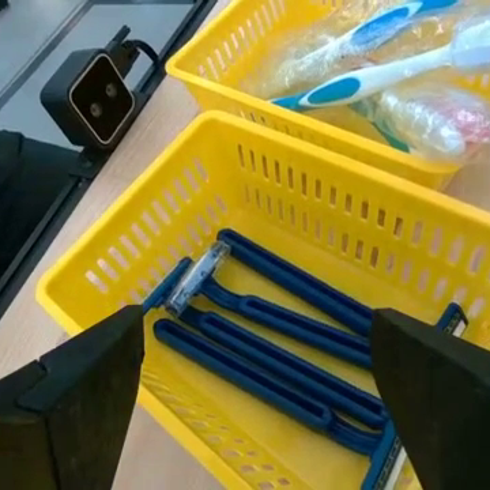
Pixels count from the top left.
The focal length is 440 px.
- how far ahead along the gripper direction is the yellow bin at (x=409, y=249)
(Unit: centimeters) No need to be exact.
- Around 6 cm
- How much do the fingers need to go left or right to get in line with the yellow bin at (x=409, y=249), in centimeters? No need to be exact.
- Right 7 cm
